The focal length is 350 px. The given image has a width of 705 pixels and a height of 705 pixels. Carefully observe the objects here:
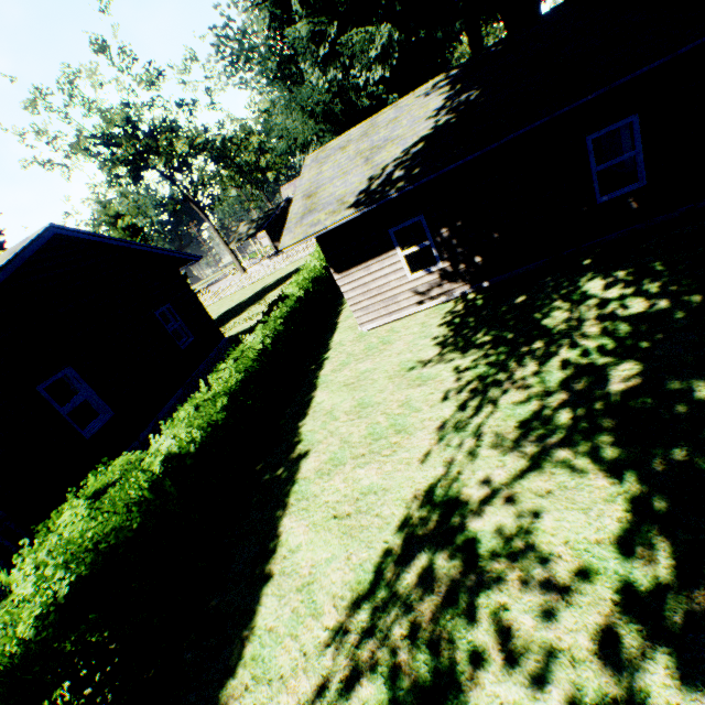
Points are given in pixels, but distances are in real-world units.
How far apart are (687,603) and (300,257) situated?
39.3 metres

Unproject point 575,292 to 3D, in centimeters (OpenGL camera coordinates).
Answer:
(500, 135, -790)

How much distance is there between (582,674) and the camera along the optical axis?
2924 millimetres

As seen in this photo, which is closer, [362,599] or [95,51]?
[362,599]

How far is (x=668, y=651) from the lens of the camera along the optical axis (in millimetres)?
2816

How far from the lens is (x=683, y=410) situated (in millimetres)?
4445

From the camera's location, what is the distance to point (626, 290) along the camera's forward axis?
7113mm

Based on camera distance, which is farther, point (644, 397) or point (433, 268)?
point (433, 268)

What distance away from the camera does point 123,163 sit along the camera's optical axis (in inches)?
1252

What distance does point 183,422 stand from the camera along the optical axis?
735cm

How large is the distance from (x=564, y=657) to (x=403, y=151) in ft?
34.0

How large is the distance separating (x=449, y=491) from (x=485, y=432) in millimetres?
1201

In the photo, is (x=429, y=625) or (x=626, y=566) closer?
(x=626, y=566)

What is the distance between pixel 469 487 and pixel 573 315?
453cm

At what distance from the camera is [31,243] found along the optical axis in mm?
8391

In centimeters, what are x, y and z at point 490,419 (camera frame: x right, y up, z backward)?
(228, -110, -582)

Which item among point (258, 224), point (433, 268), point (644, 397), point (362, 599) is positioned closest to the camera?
point (362, 599)

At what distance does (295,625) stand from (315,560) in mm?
808

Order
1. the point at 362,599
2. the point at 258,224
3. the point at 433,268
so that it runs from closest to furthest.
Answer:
1. the point at 362,599
2. the point at 433,268
3. the point at 258,224

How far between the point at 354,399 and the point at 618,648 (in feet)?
19.7

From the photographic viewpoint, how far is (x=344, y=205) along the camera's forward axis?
30.2 ft

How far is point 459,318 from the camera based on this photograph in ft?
30.8

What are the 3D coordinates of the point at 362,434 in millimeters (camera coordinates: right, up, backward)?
(209, -1642, -7051)
